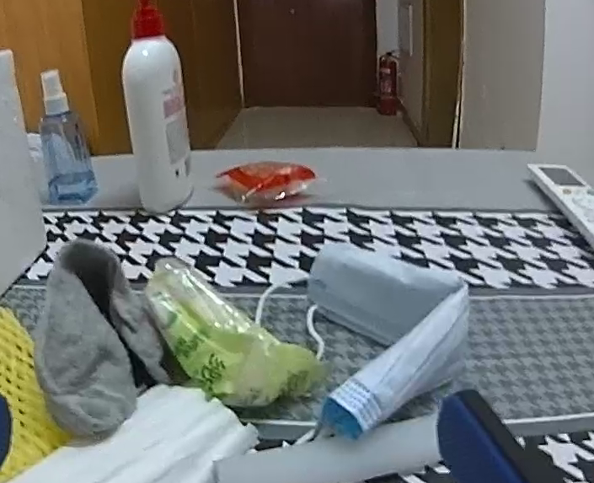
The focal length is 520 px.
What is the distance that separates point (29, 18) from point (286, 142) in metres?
1.944

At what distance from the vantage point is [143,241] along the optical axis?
1.265 ft

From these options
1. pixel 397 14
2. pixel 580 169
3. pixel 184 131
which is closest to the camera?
pixel 184 131

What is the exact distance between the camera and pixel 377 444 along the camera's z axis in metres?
0.195

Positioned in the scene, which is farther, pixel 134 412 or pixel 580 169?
pixel 580 169

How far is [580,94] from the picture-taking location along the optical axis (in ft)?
3.969

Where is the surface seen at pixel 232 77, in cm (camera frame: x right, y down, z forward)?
(-43.8, -117.1, 355.4)

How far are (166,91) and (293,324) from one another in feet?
0.732

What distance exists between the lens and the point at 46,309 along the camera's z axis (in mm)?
198

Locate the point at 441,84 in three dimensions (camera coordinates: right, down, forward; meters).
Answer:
(0.819, -0.855, 2.695)

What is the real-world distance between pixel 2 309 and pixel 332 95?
3.802 metres

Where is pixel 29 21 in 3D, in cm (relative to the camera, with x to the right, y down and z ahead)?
(-78.5, -67.3, 130.2)

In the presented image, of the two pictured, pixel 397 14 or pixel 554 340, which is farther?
pixel 397 14

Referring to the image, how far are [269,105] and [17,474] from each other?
12.891 ft

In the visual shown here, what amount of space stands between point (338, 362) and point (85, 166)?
1.086 ft

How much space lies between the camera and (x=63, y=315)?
0.204m

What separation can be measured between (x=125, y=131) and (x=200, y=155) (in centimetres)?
123.5

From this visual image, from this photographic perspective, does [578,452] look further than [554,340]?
No

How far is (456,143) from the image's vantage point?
6.972ft

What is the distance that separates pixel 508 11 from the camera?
4.585 ft

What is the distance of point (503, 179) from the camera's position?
0.487 m

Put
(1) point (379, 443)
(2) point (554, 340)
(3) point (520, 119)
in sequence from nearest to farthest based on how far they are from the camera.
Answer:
1. (1) point (379, 443)
2. (2) point (554, 340)
3. (3) point (520, 119)

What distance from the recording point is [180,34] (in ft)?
7.461
